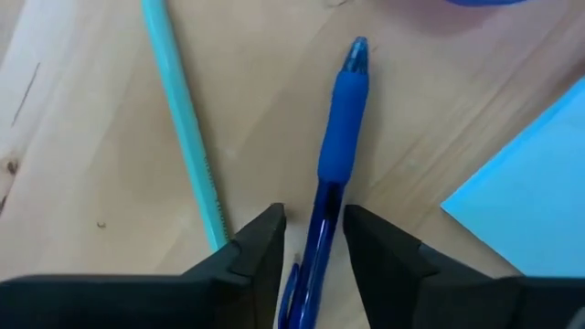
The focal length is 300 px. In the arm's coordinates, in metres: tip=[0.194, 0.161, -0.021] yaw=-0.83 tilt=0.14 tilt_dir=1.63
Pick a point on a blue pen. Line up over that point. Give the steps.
Blue pen: pixel (335, 174)
Spot straight below the gripper: (321, 218)
Gap right in the picture: about 0.004 m
Gap up in the picture: about 0.021 m
Picture right, in the arm's axes = (cos(yaw), sin(yaw)) = (cos(-0.83), sin(-0.83)) = (0.675, -0.738)
Picture up, in the arm's axes = (-sin(yaw), cos(yaw)) = (0.738, 0.675)
Move = gap right * picture right + gap up * picture up = 0.004 * (0.675, -0.738) + 0.021 * (0.738, 0.675) = (0.018, 0.011) m
Target = tip + move = (0.194, 0.161) + (0.018, 0.011) = (0.212, 0.172) m
Length of the move = sqrt(0.018^2 + 0.011^2) = 0.021 m
Lined up already (within 0.02 m)? 0.021 >= 0.02, so no
